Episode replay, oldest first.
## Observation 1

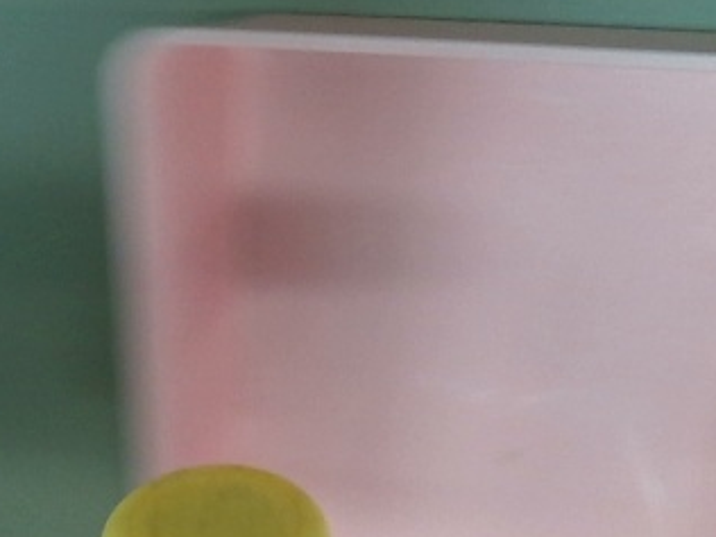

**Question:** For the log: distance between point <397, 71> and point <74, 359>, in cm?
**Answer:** approximately 18.5 cm

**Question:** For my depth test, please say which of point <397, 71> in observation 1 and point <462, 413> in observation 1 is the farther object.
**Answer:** point <462, 413> in observation 1

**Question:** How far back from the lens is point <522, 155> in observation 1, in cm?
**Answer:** approximately 32.2 cm

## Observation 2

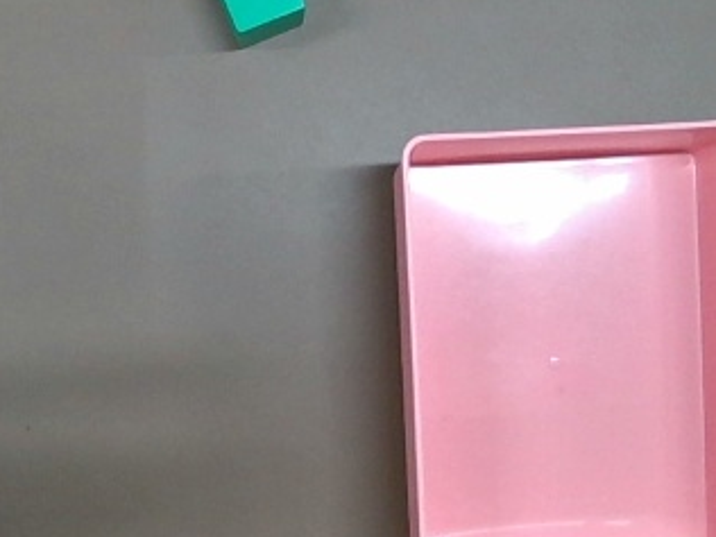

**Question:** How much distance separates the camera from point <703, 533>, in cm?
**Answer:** approximately 67.8 cm

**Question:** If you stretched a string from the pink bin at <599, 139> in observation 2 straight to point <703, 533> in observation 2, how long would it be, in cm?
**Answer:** approximately 31.2 cm

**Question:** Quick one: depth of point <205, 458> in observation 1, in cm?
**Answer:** approximately 33.2 cm

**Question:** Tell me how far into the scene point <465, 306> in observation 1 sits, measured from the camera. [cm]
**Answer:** approximately 34.7 cm

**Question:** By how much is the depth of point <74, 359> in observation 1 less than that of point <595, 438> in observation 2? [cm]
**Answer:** 29.5 cm

